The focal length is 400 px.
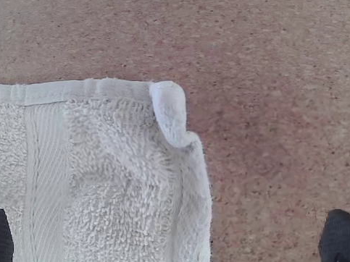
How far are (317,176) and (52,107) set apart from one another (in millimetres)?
110

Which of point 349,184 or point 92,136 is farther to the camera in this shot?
point 92,136

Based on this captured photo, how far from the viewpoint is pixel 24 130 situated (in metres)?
0.172

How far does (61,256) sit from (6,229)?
0.072 m

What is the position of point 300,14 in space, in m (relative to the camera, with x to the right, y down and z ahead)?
(0.043, -0.040, 0.126)

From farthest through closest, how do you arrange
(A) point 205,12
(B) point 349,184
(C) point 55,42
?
(C) point 55,42 → (A) point 205,12 → (B) point 349,184

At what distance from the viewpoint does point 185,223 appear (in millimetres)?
133

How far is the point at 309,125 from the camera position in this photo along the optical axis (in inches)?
4.91

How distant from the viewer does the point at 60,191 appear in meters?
0.163

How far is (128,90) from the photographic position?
0.148 m

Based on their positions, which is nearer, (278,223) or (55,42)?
(278,223)

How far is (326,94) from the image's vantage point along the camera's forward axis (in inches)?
4.83

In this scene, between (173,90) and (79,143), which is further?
(79,143)

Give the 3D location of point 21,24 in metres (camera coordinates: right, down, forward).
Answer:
(-0.075, -0.052, 0.176)

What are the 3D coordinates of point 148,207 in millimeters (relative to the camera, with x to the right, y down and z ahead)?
(-9, 27, 139)

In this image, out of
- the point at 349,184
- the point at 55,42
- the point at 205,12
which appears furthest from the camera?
the point at 55,42

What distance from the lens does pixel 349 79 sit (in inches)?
4.70

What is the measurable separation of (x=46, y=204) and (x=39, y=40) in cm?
7.5

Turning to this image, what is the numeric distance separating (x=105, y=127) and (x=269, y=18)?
0.073m

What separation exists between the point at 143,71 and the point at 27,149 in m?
0.068

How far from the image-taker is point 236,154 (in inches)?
5.29

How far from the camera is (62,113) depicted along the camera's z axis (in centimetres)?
16.2

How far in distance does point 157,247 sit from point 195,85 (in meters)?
0.060
